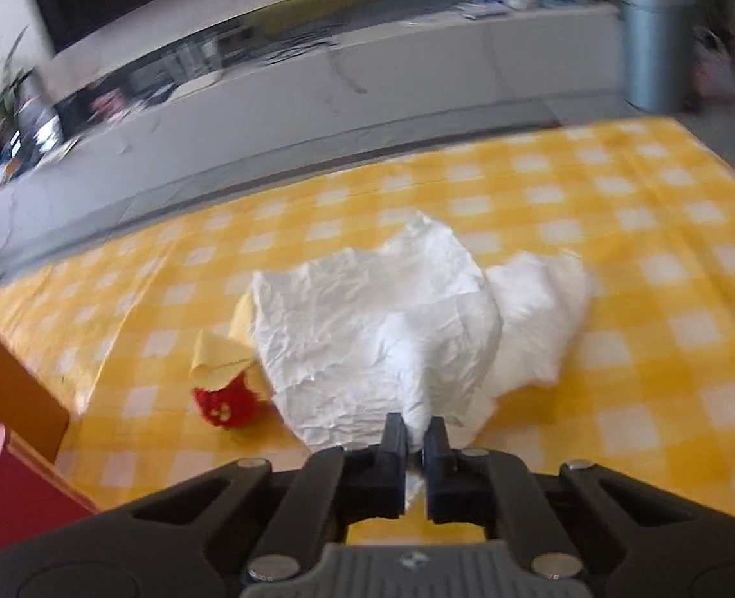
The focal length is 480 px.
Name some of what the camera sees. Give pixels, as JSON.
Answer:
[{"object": "white crumpled cloth", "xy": [386, 344]}]

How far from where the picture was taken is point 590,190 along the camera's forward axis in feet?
1.103

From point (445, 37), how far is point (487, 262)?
122.3 centimetres

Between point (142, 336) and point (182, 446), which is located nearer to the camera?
point (182, 446)

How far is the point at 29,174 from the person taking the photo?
5.077ft

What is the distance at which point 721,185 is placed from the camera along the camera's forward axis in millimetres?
300

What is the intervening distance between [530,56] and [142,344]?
54.50 inches

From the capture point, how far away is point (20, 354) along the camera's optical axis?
39.3 centimetres

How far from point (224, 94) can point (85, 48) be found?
2.389 feet

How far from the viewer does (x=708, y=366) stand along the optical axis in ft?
0.670

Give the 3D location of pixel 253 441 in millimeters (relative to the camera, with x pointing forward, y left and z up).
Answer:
(253, 64, -78)

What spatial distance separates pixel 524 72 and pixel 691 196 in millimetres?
1212

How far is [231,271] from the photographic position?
0.378 metres

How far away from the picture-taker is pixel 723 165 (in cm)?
31.9

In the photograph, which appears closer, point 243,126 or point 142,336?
point 142,336

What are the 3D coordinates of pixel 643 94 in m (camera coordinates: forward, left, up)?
(1.171, -0.804, 0.625)

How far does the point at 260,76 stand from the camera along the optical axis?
4.455 ft

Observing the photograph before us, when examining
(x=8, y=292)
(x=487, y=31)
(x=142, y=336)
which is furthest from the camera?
(x=487, y=31)
